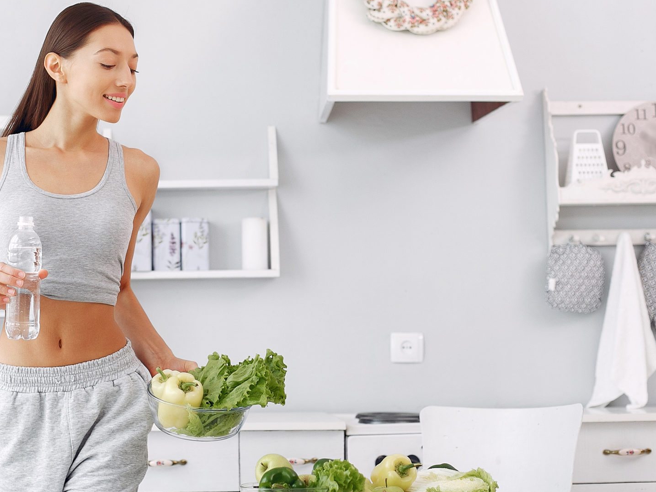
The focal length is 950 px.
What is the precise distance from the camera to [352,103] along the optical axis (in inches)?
132

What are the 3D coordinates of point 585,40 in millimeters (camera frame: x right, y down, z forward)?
(917, -738, 3487)

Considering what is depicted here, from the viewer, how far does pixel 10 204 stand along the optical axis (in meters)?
1.73

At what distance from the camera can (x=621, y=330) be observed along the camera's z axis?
3.26 meters

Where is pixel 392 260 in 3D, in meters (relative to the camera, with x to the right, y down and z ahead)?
(0.22, 0.05, 3.35)

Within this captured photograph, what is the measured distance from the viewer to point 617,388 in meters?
3.26

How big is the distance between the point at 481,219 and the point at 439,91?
0.64m

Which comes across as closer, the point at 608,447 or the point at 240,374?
the point at 240,374

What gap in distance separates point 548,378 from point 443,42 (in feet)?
4.03

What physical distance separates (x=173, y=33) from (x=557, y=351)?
1.75m

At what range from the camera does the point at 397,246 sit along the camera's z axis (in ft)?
11.0

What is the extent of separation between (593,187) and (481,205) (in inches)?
14.8

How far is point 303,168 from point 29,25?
42.9 inches

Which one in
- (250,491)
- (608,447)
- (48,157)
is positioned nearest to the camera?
(250,491)

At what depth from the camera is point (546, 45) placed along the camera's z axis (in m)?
3.47

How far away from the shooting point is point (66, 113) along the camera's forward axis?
185 cm

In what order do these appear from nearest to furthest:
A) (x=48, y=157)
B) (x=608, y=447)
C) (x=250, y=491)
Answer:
(x=250, y=491), (x=48, y=157), (x=608, y=447)

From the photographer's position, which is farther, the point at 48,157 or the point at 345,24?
the point at 345,24

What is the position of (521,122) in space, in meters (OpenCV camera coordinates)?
(0.68, -0.44, 3.44)

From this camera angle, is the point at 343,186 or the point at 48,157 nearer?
the point at 48,157

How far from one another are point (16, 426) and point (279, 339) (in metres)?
1.65

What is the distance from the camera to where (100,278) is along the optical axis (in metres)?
1.79

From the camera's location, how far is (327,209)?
3337mm
